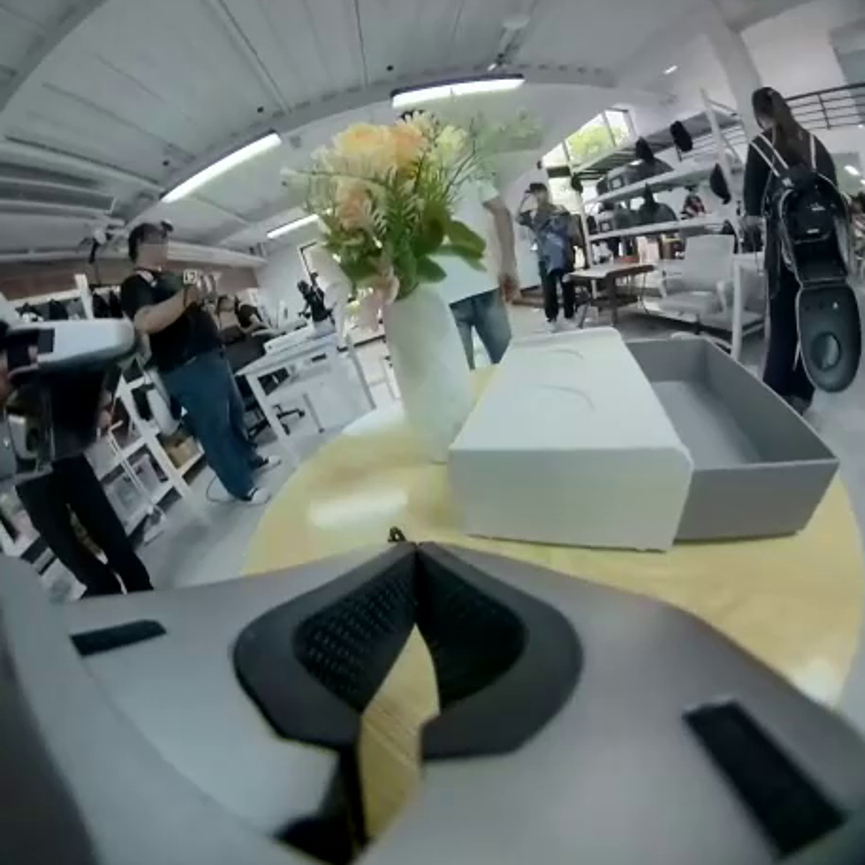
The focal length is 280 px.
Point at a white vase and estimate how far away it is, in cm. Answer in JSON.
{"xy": [423, 337], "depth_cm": 23.9}
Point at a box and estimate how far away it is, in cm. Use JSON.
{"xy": [570, 451], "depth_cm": 14.4}
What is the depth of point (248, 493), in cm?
168.8
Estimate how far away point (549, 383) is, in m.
0.234
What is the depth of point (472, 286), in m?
1.123
